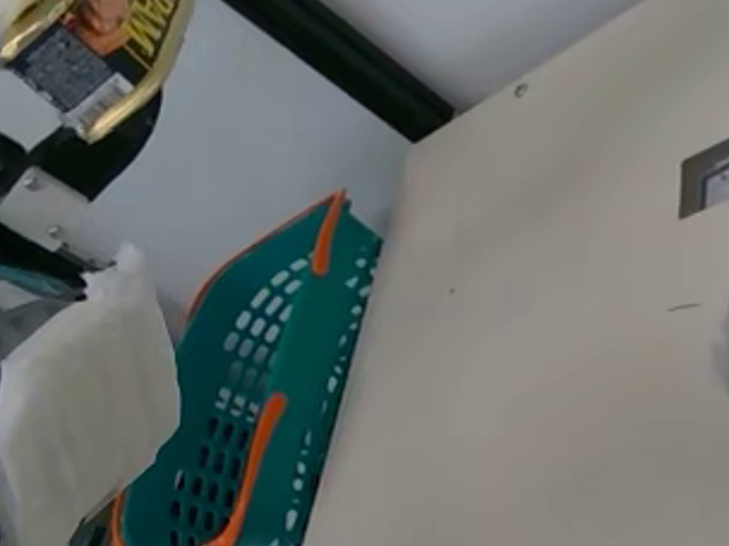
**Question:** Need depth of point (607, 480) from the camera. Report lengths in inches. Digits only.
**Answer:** 20.9

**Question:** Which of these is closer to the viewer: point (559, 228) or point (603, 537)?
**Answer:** point (603, 537)

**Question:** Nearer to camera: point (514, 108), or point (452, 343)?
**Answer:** point (452, 343)

